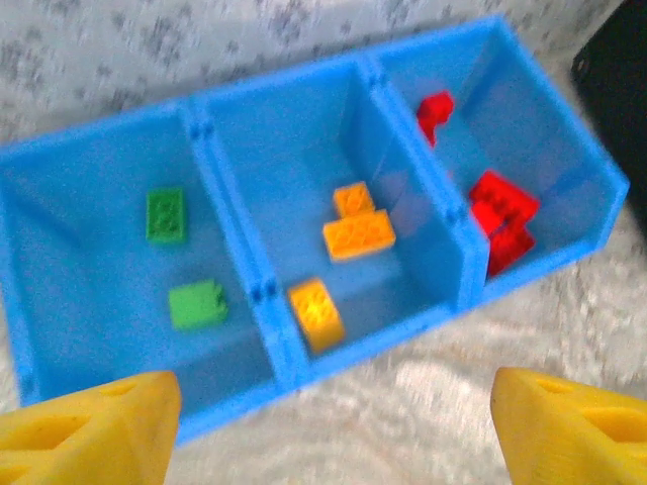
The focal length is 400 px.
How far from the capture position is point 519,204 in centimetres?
39.5

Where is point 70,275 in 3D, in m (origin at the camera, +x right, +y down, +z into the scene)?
(-0.213, 0.027, 0.325)

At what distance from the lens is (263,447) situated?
1.080 feet

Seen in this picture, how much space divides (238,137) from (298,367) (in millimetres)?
209

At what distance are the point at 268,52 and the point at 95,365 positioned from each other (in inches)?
12.69

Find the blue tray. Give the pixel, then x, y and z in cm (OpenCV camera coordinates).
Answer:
[227, 202], at (-7.2, -2.9, 28.3)

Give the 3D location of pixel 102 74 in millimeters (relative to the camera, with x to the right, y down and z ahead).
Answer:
(-203, -152, 354)

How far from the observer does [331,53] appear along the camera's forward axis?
0.422 meters

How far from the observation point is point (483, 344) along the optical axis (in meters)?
0.378

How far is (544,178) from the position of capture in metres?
0.388

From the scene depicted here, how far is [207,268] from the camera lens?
37.4 cm

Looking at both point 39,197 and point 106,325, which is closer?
point 39,197

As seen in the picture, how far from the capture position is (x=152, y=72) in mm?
369

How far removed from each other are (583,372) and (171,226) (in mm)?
414

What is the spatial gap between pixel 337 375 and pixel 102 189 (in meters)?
0.265

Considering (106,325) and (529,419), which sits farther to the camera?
(106,325)

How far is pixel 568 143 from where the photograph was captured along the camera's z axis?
0.349 m

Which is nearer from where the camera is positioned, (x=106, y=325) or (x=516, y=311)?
(x=106, y=325)
